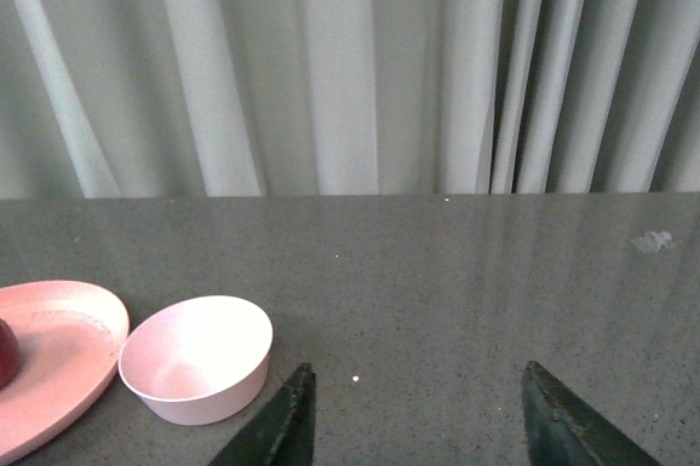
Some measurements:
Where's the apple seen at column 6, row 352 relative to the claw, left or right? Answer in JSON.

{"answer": "left"}

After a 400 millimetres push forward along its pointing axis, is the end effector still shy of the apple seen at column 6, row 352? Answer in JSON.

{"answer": false}

